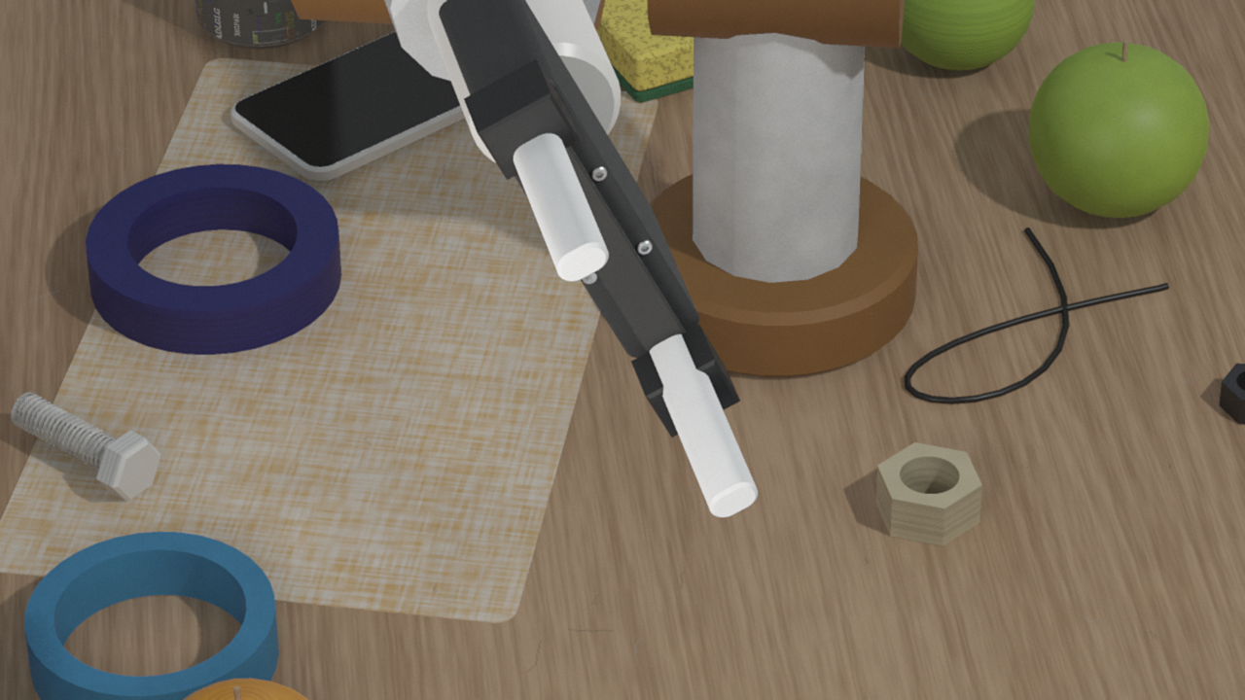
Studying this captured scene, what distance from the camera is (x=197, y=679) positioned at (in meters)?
1.523

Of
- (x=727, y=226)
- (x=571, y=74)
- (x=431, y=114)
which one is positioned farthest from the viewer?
(x=431, y=114)

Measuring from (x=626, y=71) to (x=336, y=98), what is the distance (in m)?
0.139

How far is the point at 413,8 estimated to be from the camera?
1320 mm

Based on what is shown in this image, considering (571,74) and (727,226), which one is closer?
(571,74)

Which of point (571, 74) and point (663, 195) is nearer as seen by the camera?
point (571, 74)

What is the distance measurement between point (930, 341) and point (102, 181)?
15.71 inches

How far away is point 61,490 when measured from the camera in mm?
1653

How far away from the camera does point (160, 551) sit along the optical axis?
1586 mm

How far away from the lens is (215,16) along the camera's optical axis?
191.7 centimetres

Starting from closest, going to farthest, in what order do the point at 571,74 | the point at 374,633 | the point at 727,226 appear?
the point at 571,74, the point at 374,633, the point at 727,226

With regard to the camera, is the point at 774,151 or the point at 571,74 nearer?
the point at 571,74

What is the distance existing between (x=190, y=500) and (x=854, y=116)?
1.068 feet

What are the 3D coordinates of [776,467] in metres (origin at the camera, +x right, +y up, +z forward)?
(0.065, -0.050, 1.663)

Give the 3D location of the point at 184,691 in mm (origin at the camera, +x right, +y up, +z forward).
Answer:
(-169, -132, 1518)

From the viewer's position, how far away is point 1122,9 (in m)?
1.947

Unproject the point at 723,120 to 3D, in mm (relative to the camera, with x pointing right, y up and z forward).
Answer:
(43, 98, 1670)

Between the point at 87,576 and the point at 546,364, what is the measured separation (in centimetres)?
24.6

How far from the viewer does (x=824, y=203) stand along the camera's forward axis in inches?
66.58

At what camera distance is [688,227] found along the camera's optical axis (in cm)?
174.2

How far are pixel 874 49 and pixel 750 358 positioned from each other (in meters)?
0.273

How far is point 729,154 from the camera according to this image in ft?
5.503

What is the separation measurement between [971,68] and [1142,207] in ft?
0.487
